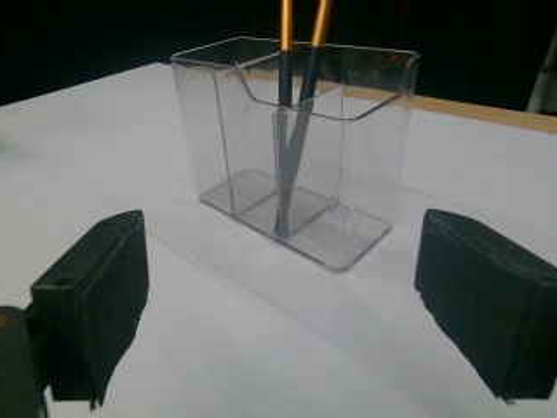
Pixel (114, 239) vs pixel (122, 28): is the first one nearer the camera? Answer yes or no. -> Yes
Quick one: depth of pixel (484, 194)? -> About 10.5 inches
What's the camera-distance offset of pixel (376, 18) beyond pixel (441, 131)? -> About 57.8 inches
Can you tell me which is farther away, pixel (213, 164) or pixel (72, 54)? -> Pixel (72, 54)
Estimate how far pixel (114, 239) lies from pixel (376, 18) in the physical scene. -> About 79.9 inches
